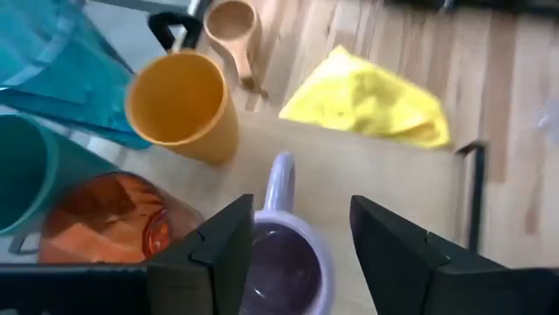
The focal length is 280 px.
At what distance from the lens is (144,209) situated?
7.70 inches

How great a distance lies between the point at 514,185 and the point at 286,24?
453mm

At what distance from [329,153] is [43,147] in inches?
9.70

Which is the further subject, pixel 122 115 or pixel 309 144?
pixel 309 144

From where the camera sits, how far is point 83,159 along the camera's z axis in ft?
0.683

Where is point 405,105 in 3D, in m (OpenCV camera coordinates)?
(0.195, -0.085, 0.442)

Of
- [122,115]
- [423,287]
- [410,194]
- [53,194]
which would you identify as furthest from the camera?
[410,194]

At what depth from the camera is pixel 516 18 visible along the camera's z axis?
48.7cm

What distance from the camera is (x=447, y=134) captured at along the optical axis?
0.435 metres

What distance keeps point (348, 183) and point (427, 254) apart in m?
0.231

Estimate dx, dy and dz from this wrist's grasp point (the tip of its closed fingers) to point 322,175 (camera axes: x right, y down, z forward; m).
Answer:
(0.033, -0.003, 0.185)

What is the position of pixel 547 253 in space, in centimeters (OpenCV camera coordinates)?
(37.0, 13.0, 38.9)

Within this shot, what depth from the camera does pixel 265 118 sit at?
12.43 inches

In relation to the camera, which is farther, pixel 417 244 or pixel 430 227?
pixel 430 227

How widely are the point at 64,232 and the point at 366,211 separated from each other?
205mm

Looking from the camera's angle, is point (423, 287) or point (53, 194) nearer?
point (423, 287)

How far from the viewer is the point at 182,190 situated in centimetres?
30.2

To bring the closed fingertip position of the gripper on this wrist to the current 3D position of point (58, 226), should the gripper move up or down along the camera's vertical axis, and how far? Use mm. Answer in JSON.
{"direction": "down", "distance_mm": 26}

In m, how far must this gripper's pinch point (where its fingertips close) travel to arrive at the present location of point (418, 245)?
0.049

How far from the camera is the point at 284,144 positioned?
1.004ft

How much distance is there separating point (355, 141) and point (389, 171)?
47mm

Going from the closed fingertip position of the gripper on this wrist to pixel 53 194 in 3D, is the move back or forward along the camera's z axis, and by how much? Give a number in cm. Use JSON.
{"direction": "forward", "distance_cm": 7.3}

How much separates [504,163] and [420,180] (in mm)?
243

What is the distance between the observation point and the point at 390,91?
0.444 m

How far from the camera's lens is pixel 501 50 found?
0.473 meters

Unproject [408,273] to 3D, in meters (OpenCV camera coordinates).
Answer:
(0.030, 0.027, 0.066)

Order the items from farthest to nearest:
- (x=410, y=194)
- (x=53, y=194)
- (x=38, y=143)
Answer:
(x=410, y=194)
(x=38, y=143)
(x=53, y=194)
